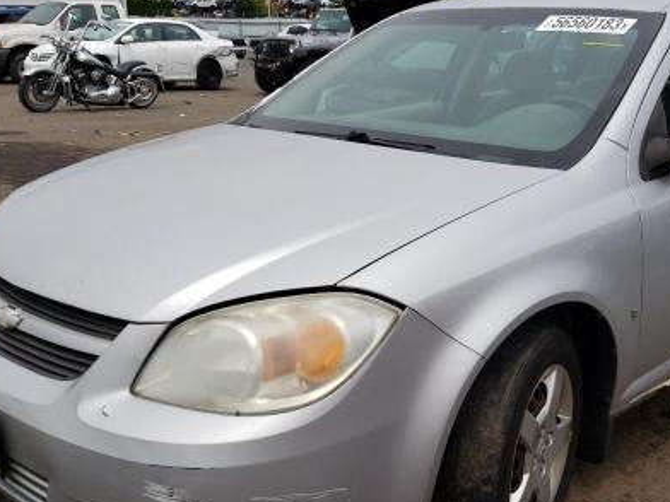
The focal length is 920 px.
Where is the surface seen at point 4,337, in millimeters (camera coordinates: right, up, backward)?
(-822, -216, -2341)

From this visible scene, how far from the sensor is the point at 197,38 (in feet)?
61.0

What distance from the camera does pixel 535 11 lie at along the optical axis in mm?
3357

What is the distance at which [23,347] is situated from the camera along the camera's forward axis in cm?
227

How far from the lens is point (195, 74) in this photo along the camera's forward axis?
738 inches

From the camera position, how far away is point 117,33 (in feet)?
56.2

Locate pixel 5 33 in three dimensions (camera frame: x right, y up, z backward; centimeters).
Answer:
(-653, 433, -1880)

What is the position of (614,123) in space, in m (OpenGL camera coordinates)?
(0.84, 0.38, -2.73)

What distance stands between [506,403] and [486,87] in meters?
1.29

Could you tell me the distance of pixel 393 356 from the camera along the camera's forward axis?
203 centimetres

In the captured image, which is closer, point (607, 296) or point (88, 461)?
point (88, 461)

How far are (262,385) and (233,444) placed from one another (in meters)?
0.14

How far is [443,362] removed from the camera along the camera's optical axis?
2.11 metres

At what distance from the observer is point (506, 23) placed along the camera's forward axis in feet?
11.0

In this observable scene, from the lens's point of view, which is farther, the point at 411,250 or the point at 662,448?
the point at 662,448

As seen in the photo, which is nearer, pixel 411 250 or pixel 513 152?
pixel 411 250

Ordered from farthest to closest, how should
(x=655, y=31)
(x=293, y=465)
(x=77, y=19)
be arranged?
(x=77, y=19)
(x=655, y=31)
(x=293, y=465)

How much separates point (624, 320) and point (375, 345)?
0.99 metres

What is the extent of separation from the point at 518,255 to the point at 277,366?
0.71 m

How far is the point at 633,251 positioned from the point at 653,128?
1.42 feet

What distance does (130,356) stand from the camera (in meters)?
2.03

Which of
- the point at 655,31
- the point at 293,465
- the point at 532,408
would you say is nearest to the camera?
the point at 293,465

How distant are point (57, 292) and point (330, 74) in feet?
5.84
